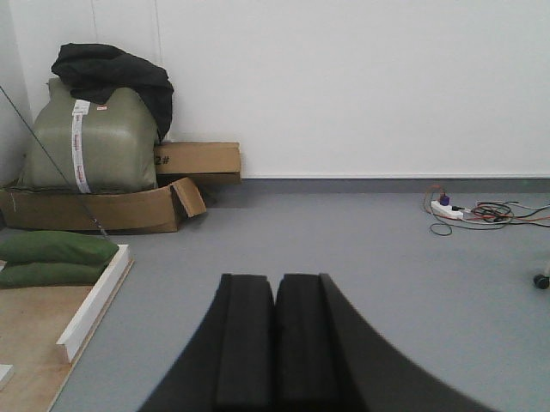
Estimate the distance between the camera and the spot at <45, 343>.

139 cm

What's the camera depth reading for the spot at <228, 71>?

245 cm

Which would the camera see as farther away: the spot at <229, 270> or the spot at <314, 303>?

The spot at <229, 270>

